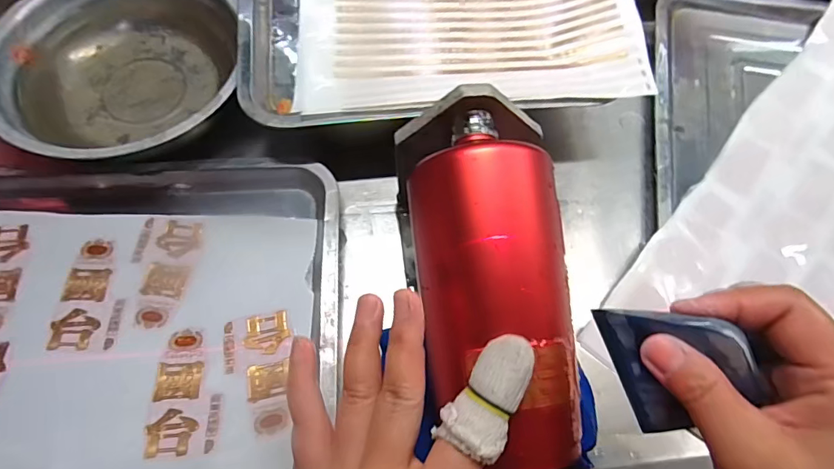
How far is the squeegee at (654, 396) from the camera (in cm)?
21.8
